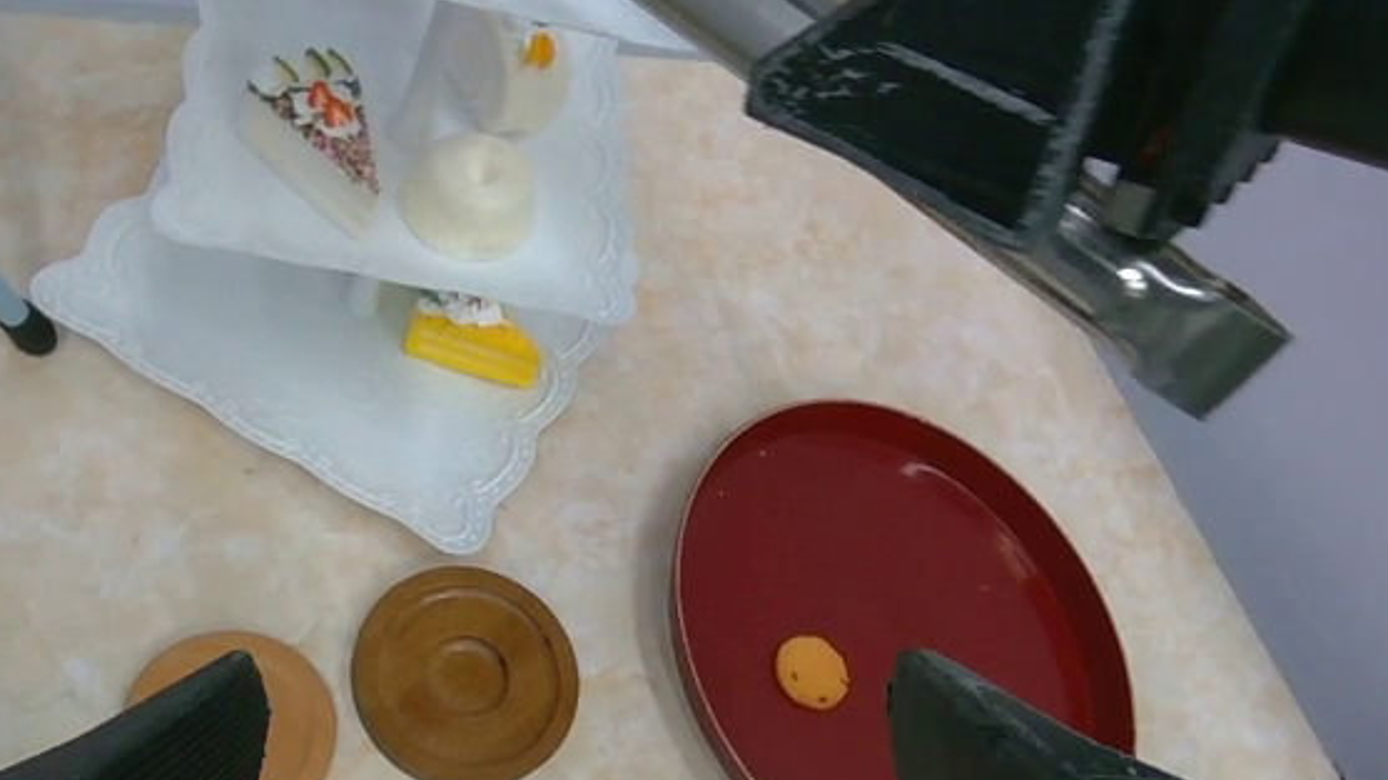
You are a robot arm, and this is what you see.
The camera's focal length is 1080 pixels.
Moving the orange disc at <305, 713> toward the cake slice at <305, 133>: up or down, as seen in the picture?
A) up B) down
Answer: A) up
To get to the white tiered stand at <225, 290>, what vertical direction in the photo does the orange disc at <305, 713> need to move in?
A) up B) down
Answer: A) up
Based on the photo, is the cake slice at <305, 133> too wide to grip with fingers that open to 100 mm?
A) Yes B) No
Answer: B) No
Toward which side of the image, left or right, must the orange disc at <305, 713> move to be horizontally centred?
A) left B) right
Answer: B) right
camera fixed. does the cake slice at <305, 133> move left or right to get centred horizontally?
A) right B) left
Answer: A) right
